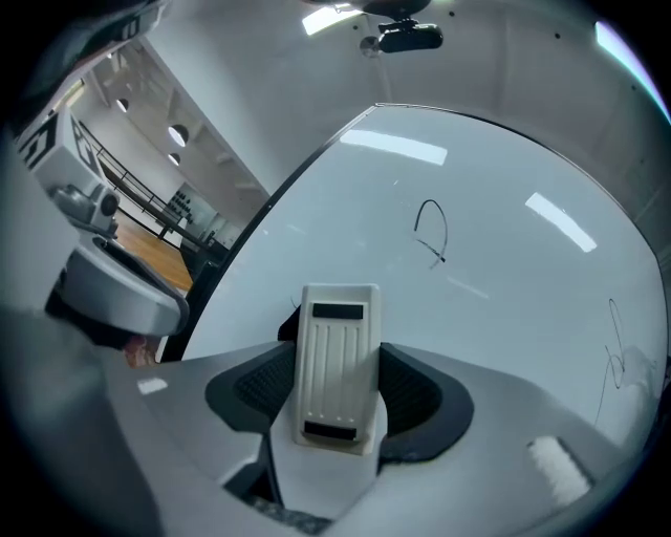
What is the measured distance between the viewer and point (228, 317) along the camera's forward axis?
0.162 meters

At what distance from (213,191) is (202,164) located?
1.900 ft

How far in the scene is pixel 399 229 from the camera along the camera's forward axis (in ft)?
0.494

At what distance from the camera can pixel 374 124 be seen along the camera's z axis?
26.7 cm

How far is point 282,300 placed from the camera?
15.2cm

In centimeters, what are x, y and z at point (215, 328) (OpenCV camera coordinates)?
(-14.9, 7.7, 16.0)

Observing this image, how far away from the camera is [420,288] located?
0.403 feet

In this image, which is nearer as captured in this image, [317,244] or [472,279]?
[472,279]

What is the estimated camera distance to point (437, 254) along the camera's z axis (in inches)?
5.12

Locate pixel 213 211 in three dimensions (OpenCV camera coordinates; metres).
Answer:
(-2.826, -1.261, 2.998)

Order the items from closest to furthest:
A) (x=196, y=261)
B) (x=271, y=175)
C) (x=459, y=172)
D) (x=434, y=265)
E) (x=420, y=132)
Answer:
(x=434, y=265)
(x=459, y=172)
(x=420, y=132)
(x=196, y=261)
(x=271, y=175)

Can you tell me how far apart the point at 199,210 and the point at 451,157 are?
4468 millimetres

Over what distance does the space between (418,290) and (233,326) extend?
0.637 feet

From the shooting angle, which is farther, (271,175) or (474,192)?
(271,175)

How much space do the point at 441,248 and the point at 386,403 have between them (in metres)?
0.132

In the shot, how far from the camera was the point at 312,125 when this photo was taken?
1.854 meters

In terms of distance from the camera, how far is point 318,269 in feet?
0.511

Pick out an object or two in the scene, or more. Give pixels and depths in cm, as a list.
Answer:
- eraser [338, 362]: 8.6 cm
